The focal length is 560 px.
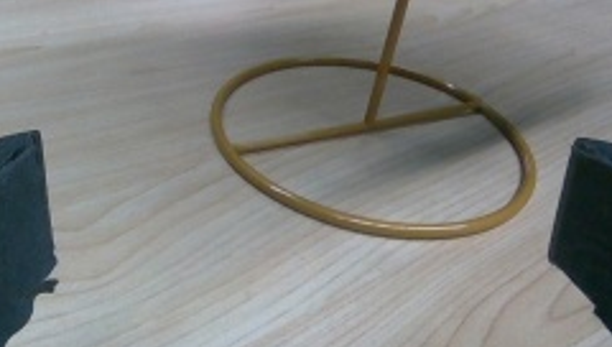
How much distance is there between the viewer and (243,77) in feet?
1.005

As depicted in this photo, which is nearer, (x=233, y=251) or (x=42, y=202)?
(x=42, y=202)

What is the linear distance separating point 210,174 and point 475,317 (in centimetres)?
11.5

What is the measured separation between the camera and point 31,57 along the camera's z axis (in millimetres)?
299

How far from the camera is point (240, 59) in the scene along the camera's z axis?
1.092 ft

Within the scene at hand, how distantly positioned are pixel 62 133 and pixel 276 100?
4.39 inches

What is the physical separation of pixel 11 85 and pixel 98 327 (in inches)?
6.52

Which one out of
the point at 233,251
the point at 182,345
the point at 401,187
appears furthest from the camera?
the point at 401,187

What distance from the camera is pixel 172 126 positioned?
10.27 inches

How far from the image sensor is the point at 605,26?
0.489 meters

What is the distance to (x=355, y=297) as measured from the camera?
0.192m

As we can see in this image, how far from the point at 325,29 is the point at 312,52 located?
4.6cm

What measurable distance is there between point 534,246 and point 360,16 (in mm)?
253

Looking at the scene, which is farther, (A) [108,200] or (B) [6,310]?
(A) [108,200]

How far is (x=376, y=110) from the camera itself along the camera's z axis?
27.8 centimetres

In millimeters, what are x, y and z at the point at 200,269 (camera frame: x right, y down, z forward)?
(-37, 33, 191)

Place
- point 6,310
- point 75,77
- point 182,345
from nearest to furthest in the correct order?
point 6,310 < point 182,345 < point 75,77

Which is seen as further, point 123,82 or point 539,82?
point 539,82

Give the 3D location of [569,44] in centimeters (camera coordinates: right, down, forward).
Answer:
(20.0, -9.9, 43.9)

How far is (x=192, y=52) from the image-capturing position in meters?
0.332

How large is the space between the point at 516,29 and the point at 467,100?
163 millimetres

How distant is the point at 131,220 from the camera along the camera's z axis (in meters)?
0.204

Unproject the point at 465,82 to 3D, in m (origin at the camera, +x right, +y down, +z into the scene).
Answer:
(0.098, -0.057, 0.353)
